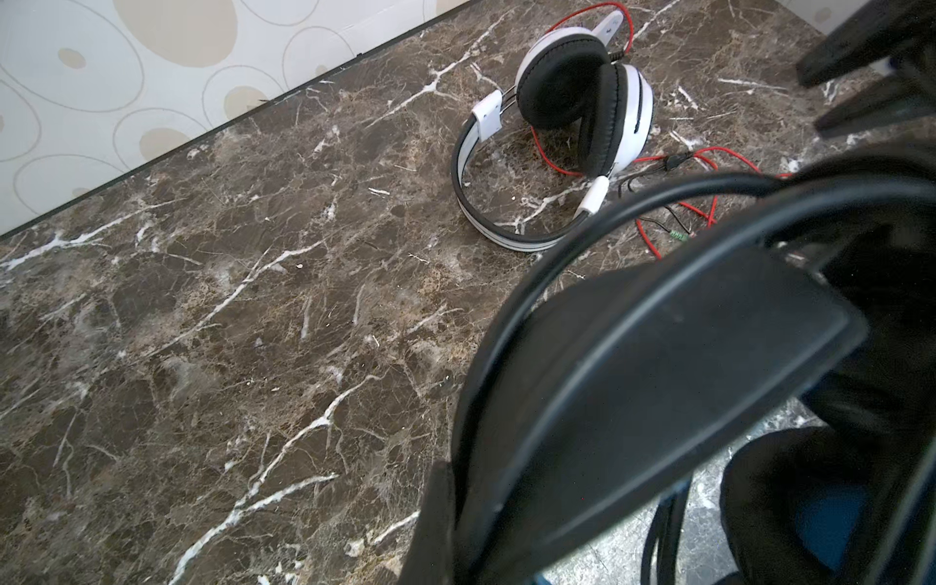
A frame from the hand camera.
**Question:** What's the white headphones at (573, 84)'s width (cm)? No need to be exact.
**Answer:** 14 cm

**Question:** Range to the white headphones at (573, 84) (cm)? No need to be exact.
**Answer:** It's about 35 cm away.

